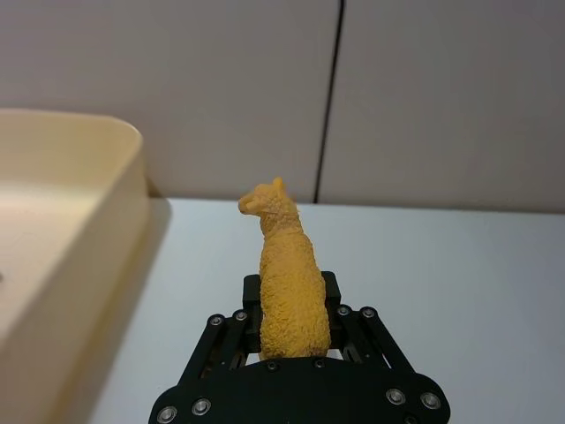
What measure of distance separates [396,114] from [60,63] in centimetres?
28.2

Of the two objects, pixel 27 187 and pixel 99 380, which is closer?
pixel 99 380

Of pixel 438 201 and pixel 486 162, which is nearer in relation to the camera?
pixel 486 162

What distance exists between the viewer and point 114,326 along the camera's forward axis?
0.755 feet

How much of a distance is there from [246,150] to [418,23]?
17.5cm

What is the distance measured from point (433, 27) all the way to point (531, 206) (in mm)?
232

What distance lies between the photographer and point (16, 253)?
0.272 meters

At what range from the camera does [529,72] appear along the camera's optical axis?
0.286 m

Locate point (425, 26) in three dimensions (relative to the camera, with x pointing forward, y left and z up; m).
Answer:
(0.262, -0.107, 0.141)

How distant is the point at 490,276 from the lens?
296 millimetres

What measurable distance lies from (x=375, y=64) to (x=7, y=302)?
32.5 cm

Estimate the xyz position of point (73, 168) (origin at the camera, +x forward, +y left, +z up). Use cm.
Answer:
(31.5, 19.3, 4.0)

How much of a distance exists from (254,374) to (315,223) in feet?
0.733

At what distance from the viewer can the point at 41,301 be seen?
0.508 feet

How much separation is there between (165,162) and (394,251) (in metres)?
0.229

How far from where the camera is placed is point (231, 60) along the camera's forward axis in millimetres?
275

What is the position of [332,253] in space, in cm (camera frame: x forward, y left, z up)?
(30.1, -4.1, -3.6)

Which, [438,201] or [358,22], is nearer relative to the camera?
[358,22]

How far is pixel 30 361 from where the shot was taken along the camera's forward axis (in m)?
0.153

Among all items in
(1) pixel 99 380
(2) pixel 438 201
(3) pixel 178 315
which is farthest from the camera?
(2) pixel 438 201

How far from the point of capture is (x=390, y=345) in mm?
131

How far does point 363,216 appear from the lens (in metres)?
0.341

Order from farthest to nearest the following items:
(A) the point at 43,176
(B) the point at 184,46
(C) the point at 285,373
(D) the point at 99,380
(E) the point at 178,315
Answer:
(A) the point at 43,176 > (B) the point at 184,46 > (E) the point at 178,315 > (D) the point at 99,380 > (C) the point at 285,373
